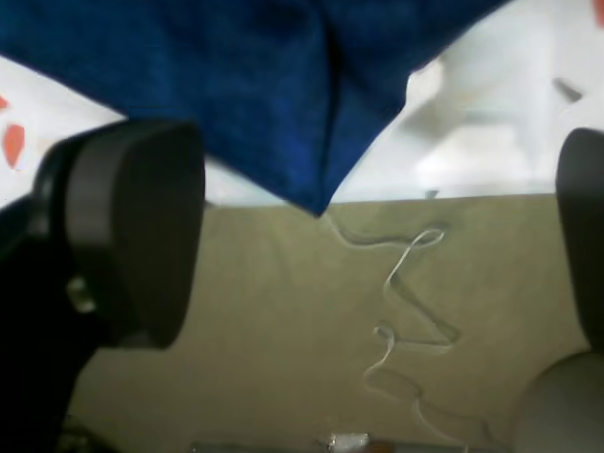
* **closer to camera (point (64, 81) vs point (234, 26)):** point (234, 26)
